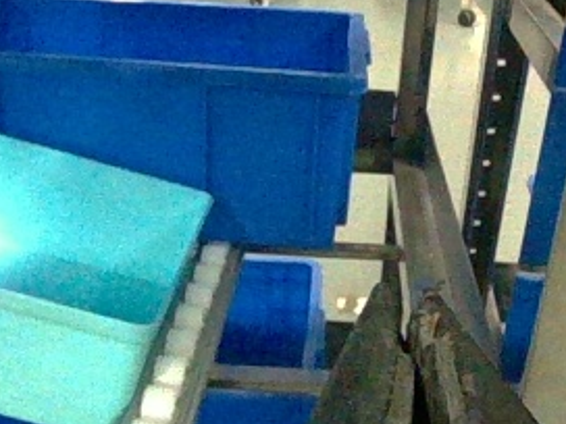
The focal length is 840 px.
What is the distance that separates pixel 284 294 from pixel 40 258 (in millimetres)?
515

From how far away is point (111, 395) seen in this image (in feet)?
1.876

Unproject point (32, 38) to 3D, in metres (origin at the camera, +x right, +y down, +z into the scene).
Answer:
(-0.328, -0.228, 1.098)

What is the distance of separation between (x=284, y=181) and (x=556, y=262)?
52.7 centimetres

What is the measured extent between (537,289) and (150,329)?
1.056ft

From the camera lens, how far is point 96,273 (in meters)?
0.782

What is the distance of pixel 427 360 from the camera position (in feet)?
0.280

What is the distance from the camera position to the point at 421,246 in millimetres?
811

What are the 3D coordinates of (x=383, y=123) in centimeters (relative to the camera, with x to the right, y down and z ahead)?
(12.9, -11.2, 105.5)

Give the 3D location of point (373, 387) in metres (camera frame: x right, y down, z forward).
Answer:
(0.009, 0.017, 0.081)

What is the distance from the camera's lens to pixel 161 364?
0.609m

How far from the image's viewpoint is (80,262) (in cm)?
79.5

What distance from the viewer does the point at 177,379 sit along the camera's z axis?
1.958 ft

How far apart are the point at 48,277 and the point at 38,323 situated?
8.81 inches

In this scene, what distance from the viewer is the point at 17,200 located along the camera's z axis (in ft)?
2.567

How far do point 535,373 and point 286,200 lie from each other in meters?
0.512

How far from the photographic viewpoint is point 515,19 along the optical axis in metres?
0.893
